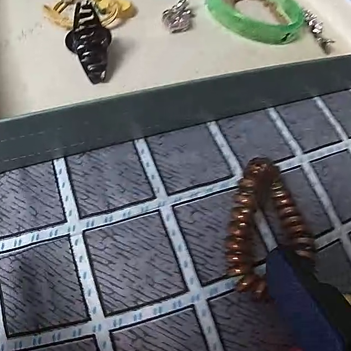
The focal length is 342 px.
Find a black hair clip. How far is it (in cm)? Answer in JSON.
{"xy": [88, 43], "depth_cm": 17.4}
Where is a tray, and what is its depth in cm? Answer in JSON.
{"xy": [69, 138], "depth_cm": 14.6}
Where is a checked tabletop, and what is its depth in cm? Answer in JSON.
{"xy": [69, 243], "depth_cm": 13.4}
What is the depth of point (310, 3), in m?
0.258
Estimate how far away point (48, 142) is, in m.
0.143
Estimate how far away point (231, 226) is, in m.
0.134
